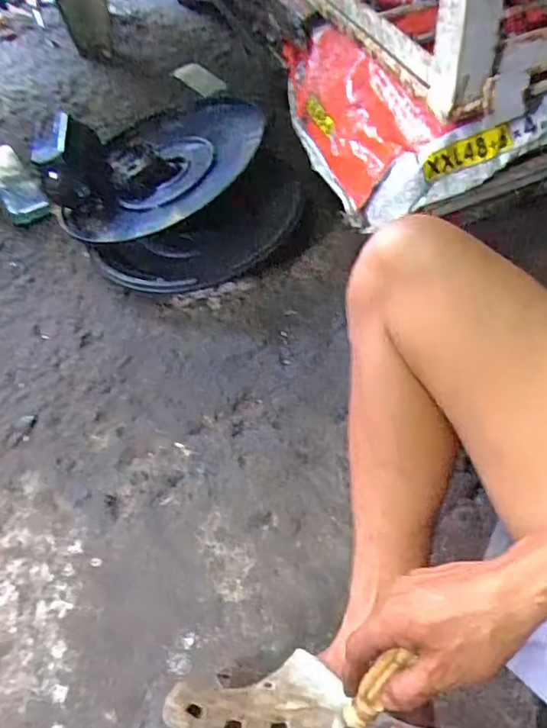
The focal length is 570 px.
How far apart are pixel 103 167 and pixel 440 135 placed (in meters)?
0.530

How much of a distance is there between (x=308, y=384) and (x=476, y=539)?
302mm

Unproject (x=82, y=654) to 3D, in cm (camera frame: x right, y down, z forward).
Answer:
(-20.9, 31.8, 62.3)

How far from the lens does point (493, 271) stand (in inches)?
18.97

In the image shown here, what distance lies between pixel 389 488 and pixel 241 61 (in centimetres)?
93.9

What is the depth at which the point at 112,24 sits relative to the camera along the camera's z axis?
113.3 cm

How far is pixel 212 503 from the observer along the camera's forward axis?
2.357 feet

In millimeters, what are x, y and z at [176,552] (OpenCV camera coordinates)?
(-118, 229, 689)

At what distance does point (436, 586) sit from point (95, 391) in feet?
1.875

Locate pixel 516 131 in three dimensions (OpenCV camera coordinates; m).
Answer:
(0.317, -0.304, 0.745)

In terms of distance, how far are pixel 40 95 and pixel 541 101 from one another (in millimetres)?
912

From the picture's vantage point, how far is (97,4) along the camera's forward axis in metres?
1.101

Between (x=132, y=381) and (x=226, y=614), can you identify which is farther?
(x=132, y=381)

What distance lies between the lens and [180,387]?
32.36 inches

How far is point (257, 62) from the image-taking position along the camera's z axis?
1.061 meters

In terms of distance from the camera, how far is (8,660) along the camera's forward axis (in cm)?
61.6

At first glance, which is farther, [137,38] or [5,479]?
[137,38]

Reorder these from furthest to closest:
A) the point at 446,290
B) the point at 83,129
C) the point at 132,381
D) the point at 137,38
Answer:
1. the point at 137,38
2. the point at 83,129
3. the point at 132,381
4. the point at 446,290

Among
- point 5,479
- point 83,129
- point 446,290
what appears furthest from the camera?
point 83,129

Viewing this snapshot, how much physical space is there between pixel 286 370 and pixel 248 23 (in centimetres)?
64.6

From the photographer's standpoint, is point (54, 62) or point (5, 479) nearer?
point (5, 479)

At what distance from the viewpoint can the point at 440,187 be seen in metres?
0.772

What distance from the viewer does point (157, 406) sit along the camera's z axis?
2.632 ft
